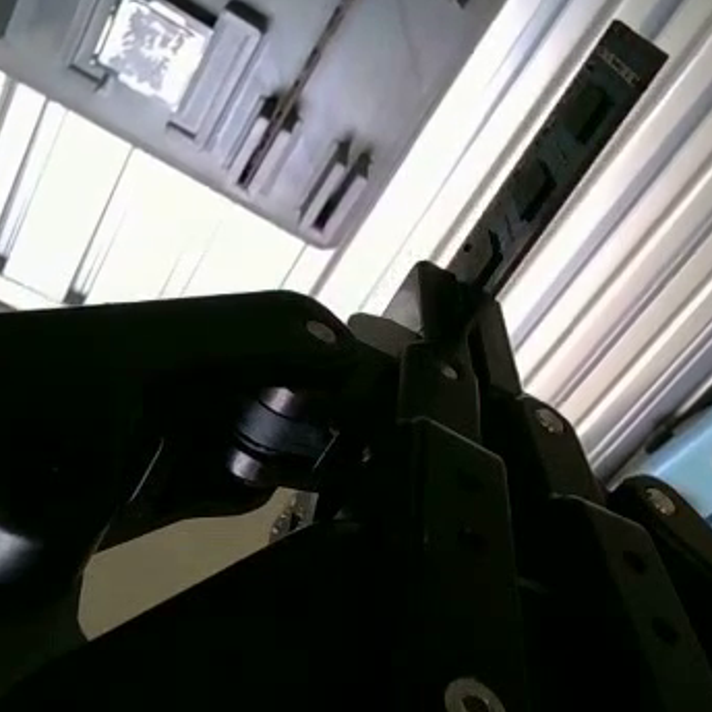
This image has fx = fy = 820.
> How wide does the hand have to open to take the small square silver CPU? (in centimeters)
3.8 centimetres.
> Where along the depth axis is the small square silver CPU, counting from the camera? (in centimeters)
31.9 centimetres.
